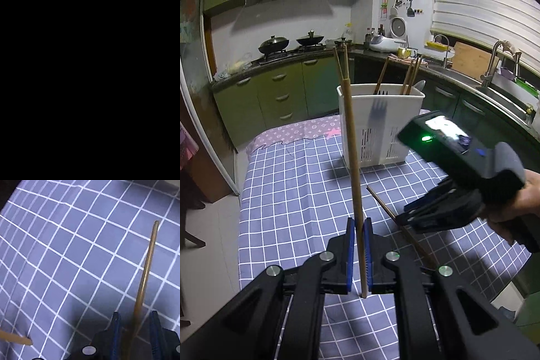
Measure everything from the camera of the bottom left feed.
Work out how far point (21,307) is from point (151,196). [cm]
19.5 centimeters or so.
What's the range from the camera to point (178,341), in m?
Looks like 0.076 meters.
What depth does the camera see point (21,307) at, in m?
It's about 0.198 meters away.
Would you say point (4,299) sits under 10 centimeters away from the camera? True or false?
false
